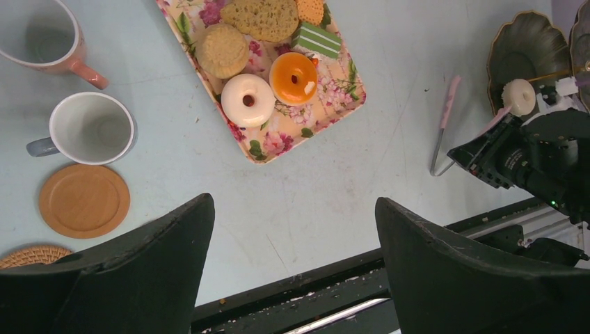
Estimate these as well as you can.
Locate the orange round coaster @ (85, 200) first; is the floral tray @ (296, 122) on its left or right side in the image? Answer in JSON. -> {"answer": "right"}
Is the orange round coaster @ (85, 200) down or up from the white donut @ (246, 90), going by the image? Answer in JSON. -> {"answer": "down"}
If the robot picked up the orange round coaster @ (85, 200), would it need to carry it left or right to reach the white donut? Answer in JSON. -> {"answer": "right"}
